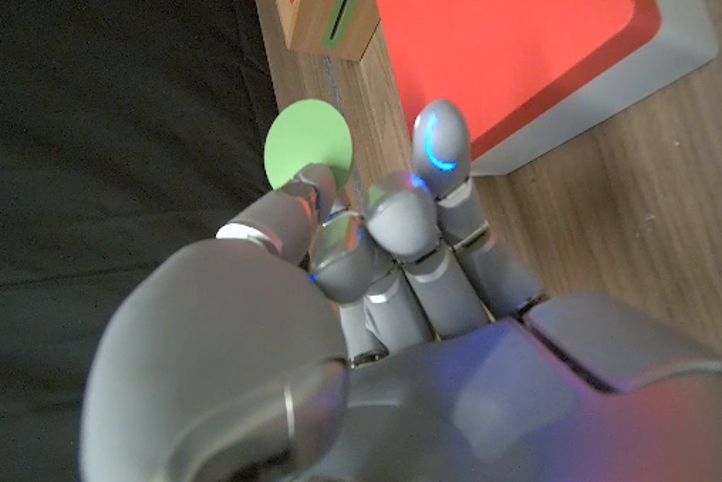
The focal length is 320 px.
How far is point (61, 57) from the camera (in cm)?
55.0
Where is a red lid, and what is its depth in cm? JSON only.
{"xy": [500, 56], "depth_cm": 14.2}
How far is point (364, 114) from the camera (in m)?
0.388
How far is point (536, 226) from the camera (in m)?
0.217
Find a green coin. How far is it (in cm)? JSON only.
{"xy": [309, 140], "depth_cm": 12.6}
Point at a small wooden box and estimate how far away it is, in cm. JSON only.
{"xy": [327, 26], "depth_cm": 33.1}
